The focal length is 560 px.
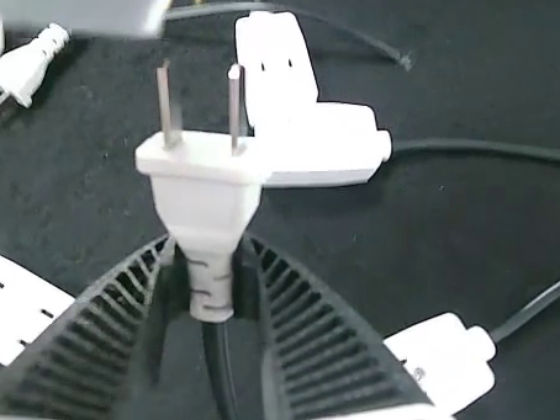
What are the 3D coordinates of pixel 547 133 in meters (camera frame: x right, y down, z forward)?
(0.121, -0.035, 0.262)

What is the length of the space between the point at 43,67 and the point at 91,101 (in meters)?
0.026

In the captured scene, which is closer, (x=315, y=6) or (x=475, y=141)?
(x=475, y=141)

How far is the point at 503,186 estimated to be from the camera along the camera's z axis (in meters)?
0.250

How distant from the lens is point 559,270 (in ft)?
0.778

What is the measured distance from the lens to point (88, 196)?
9.16 inches

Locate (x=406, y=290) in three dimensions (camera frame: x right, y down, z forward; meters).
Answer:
(0.050, 0.032, 0.228)

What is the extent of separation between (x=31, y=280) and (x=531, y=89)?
23.5cm

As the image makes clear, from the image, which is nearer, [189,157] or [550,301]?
[189,157]

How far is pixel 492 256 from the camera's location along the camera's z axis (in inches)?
9.32

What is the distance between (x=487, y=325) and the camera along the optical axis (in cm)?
22.6

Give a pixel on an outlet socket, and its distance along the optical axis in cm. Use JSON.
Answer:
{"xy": [275, 63], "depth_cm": 24.2}

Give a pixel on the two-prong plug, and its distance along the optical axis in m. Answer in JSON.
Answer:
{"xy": [201, 179], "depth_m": 0.104}

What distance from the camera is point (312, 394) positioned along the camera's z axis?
3.41 inches

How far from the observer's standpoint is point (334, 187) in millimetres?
243

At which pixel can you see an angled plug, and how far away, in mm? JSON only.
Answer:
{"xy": [22, 70], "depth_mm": 238}

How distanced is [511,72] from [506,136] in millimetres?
37

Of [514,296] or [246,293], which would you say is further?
[514,296]

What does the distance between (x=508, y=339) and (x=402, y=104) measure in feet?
0.361

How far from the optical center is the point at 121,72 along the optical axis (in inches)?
10.14
